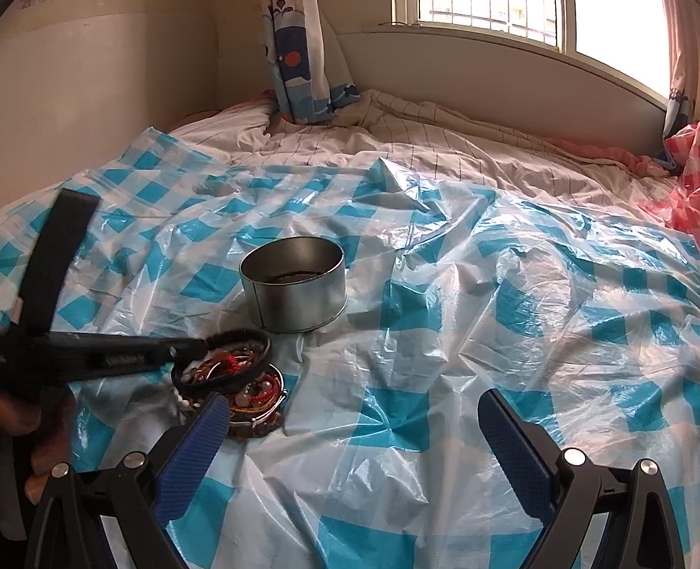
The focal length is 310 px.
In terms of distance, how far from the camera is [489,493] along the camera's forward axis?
13.2 centimetres

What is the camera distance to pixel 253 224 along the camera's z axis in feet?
1.426

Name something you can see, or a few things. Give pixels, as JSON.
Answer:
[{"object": "pale striped blanket", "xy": [451, 130]}, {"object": "bright window", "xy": [492, 6]}]

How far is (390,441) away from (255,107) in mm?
1018

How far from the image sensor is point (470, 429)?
0.529 ft

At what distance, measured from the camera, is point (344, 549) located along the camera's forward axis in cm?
11.2

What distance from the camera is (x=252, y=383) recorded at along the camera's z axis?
0.660ft

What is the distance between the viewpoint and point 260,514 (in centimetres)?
12.2

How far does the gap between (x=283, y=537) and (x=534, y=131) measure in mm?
1233

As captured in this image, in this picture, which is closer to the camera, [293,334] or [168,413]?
[168,413]

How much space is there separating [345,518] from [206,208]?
520 mm

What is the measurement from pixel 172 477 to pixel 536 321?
0.284 metres

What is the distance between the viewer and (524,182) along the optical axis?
616 mm

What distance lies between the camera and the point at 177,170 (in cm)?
60.3

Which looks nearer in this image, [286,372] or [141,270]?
[286,372]

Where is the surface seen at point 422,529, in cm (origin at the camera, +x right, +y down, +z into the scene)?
(3.8, 12.8, 11.9)

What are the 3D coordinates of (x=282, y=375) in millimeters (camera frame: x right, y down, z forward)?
(-53, 71, 230)

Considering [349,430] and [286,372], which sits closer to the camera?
[349,430]
